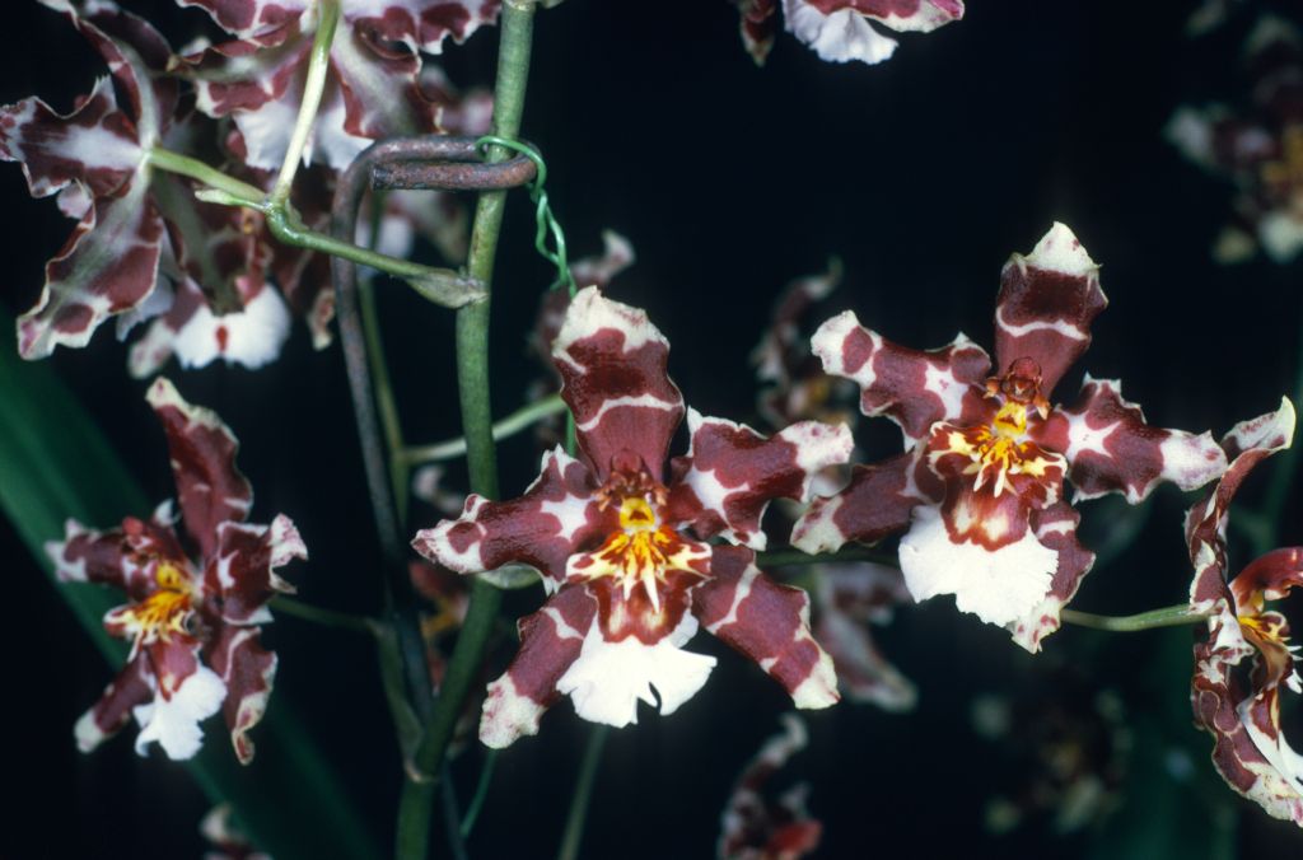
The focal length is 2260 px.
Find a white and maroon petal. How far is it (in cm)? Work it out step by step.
Position in the image: (1219, 499)
Edges: (1191, 606), (1283, 397)
Size in the image = √((1283 - 1191)² + (606 - 397)²) = 228 px
Physical size ≈ 2.9 cm
Depth = focal length × physical size / size in the image = 2260 × 2.9 / 228 = 28.7 cm
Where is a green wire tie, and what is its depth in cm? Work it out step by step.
Position in the image: (540, 210)
Edges: (508, 139), (574, 294)
Size in the image = √((574 - 508)² + (294 - 139)²) = 168 px
Physical size ≈ 2.2 cm
Depth = focal length × physical size / size in the image = 2260 × 2.2 / 168 = 29.6 cm
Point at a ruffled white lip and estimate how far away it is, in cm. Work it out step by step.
Position in the image: (634, 676)
Edges: (557, 691), (714, 658)
Size in the image = √((714 - 557)² + (691 - 658)²) = 160 px
Physical size ≈ 2.0 cm
Depth = focal length × physical size / size in the image = 2260 × 2.0 / 160 = 28.2 cm
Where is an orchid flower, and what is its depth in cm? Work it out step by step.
Position in the image: (640, 541)
Edges: (625, 724), (644, 314)
Size in the image = √((644 - 625)² + (724 - 314)²) = 410 px
Physical size ≈ 5.2 cm
Depth = focal length × physical size / size in the image = 2260 × 5.2 / 410 = 28.7 cm
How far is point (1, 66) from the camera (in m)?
0.391
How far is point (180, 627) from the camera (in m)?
0.303
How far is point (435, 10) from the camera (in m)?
0.300
